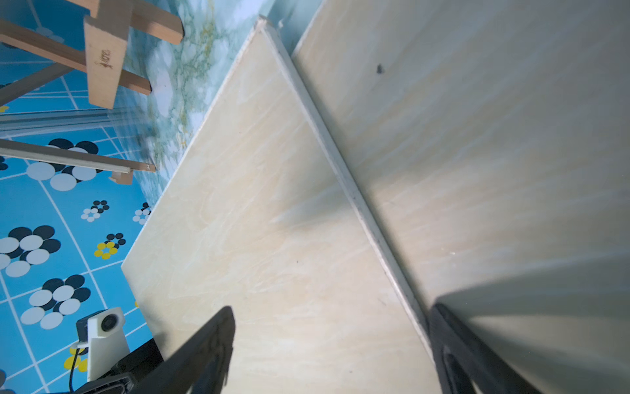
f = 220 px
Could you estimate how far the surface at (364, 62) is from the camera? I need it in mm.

83

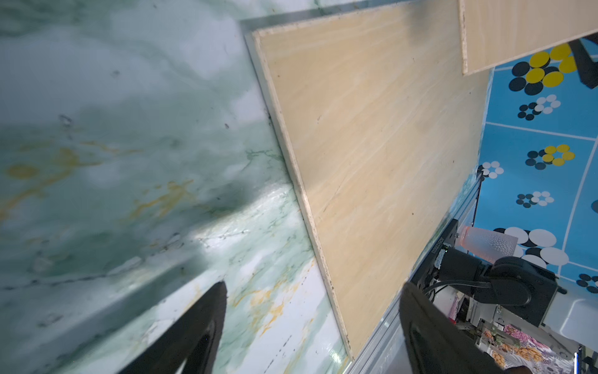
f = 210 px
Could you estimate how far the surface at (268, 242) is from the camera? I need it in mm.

126

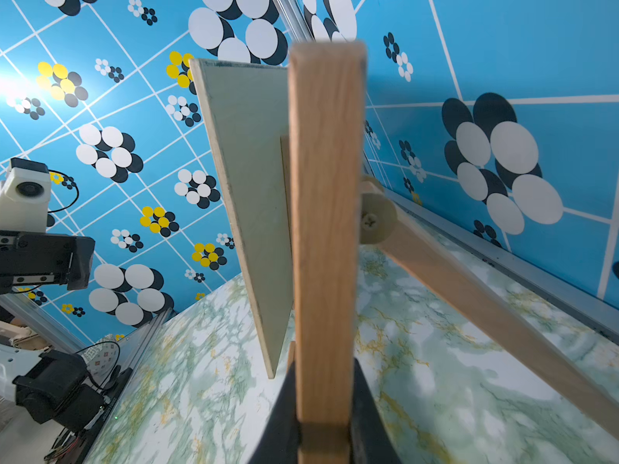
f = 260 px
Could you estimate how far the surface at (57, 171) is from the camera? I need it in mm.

651

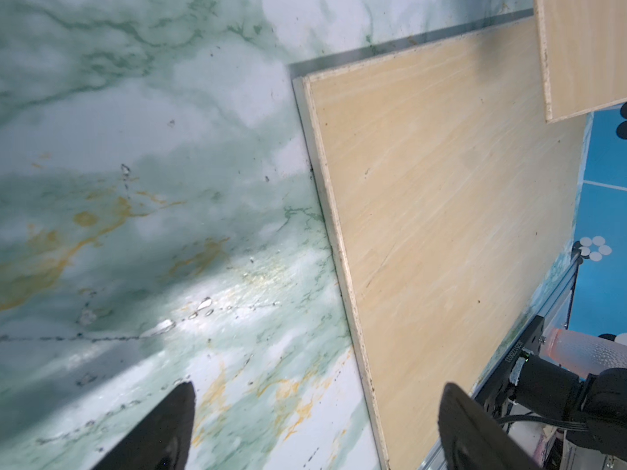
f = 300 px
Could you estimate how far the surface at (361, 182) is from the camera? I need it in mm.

153

